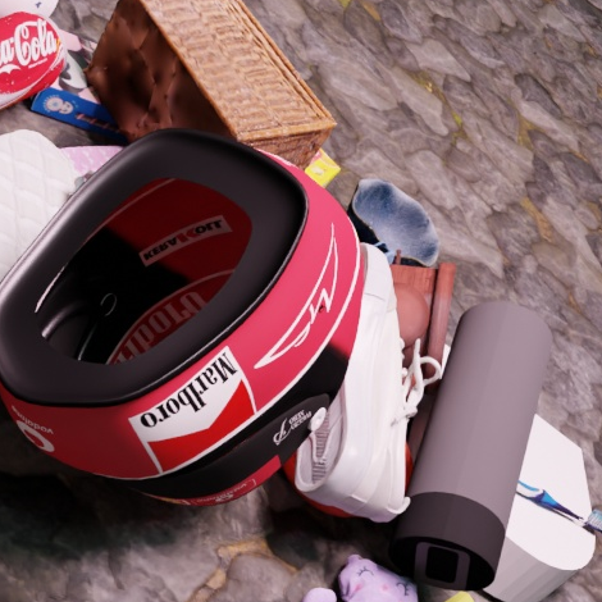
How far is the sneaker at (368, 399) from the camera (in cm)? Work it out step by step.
Opposite edges: (421, 269), (337, 515)
Physical size across the view: about 20.4 cm
Apparent size = sqrt((421 - 337)^2 + (515 - 269)^2) = 260 px
Focal length: about 1180 px
Distance = focal length * physical size / apparent size = 1180 * 20.4 / 260 = 92.6 cm
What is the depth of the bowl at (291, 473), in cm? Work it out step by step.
Opposite edges: (279, 473), (413, 461)
Physical size across the view: about 10.8 cm
Apparent size = sqrt((413 - 279)^2 + (473 - 461)^2) = 135 px
Distance = focal length * physical size / apparent size = 1180 * 10.8 / 135 = 94.4 cm
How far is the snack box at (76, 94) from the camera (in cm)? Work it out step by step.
Opposite edges: (29, 101), (124, 139)
Physical size across the view: about 9.3 cm
Apparent size = sqrt((124 - 29)^2 + (139 - 101)^2) = 102 px
Distance = focal length * physical size / apparent size = 1180 * 9.3 / 102 = 107.6 cm
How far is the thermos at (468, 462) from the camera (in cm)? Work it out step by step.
Opposite edges: (512, 302), (434, 586)
Physical size across the view: about 23.7 cm
Apparent size = sqrt((512 - 434)^2 + (586 - 302)^2) = 295 px
Distance = focal length * physical size / apparent size = 1180 * 23.7 / 295 = 94.8 cm
